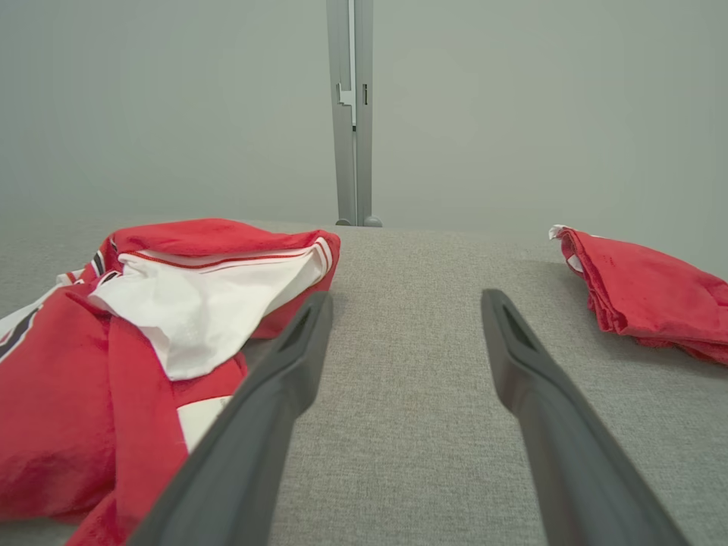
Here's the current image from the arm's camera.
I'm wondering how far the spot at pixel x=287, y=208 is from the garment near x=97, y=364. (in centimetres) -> About 60.4 centimeters.
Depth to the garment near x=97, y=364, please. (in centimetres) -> The depth is 18.7 centimeters.
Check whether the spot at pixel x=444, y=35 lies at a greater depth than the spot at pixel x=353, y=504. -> Yes
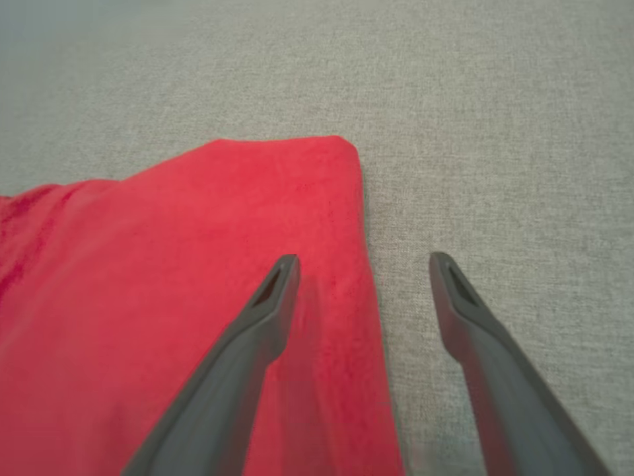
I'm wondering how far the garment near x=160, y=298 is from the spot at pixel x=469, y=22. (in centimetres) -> About 23.6 centimeters.
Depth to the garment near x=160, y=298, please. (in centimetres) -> The depth is 14.8 centimeters.
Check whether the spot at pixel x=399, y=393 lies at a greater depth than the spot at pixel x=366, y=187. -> No
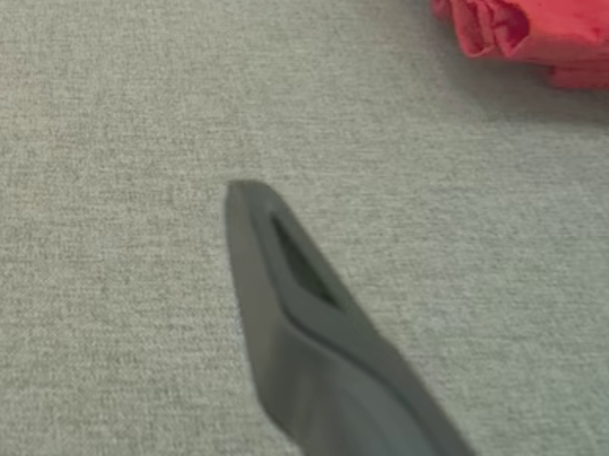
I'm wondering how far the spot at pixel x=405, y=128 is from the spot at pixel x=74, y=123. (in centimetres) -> About 10.2 centimeters.
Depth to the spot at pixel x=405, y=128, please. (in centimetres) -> The depth is 25.9 centimeters.
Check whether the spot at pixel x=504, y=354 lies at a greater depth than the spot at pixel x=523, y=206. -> No
